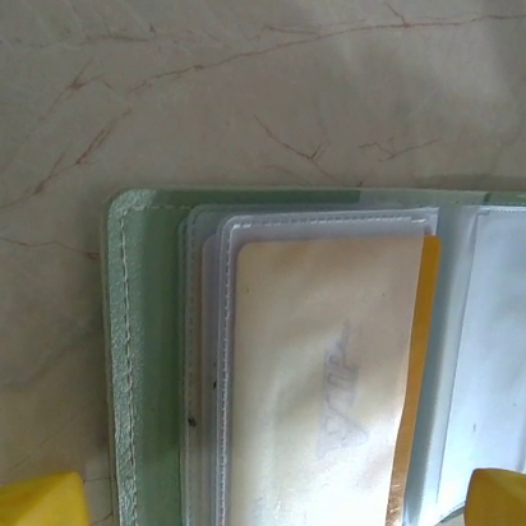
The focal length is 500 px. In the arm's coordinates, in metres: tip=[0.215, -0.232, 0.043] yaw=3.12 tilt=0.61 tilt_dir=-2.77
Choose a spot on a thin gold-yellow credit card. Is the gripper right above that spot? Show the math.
Thin gold-yellow credit card: pixel (317, 421)
Where the gripper would land: (236, 463)
Offset right in the picture ≈ 0.019 m
Offset up in the picture ≈ 0.004 m
Picture right, in the arm's axes = (cos(yaw), sin(yaw)) = (cos(3.12), sin(3.12)) = (-1.000, 0.022)
Picture up, in the arm's axes = (-sin(yaw), cos(yaw)) = (-0.022, -1.000)
Move = offset right · picture right + offset up · picture up = 0.019 · (-1.000, 0.022) + 0.004 · (-0.022, -1.000) = (-0.019, -0.004) m
Goal = tip + move = (0.215, -0.232) + (-0.019, -0.004) = (0.196, -0.236) m
Length of the move = √((-0.019)² + (-0.004)²) = 0.019 m
Lined up (within 0.02 m)? 0.019 < 0.02, so yes
